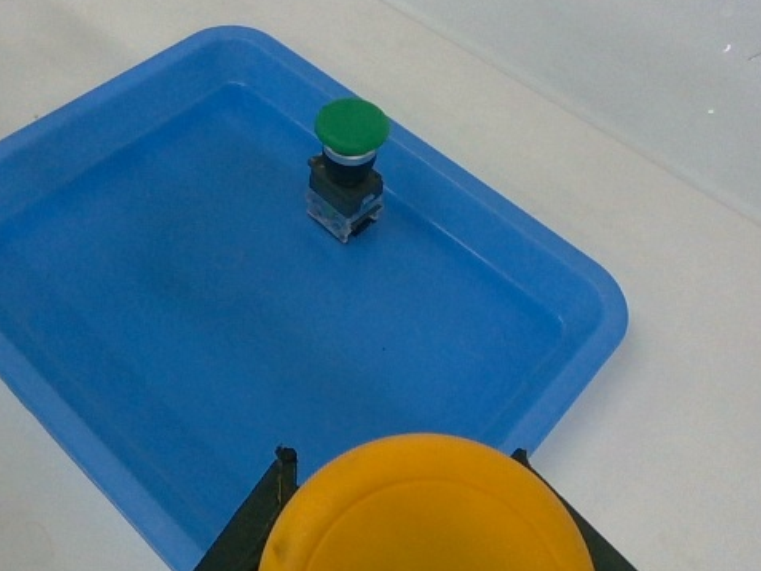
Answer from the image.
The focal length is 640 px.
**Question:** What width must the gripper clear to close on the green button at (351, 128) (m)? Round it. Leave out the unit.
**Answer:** 0.04

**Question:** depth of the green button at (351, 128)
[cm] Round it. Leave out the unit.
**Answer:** 32

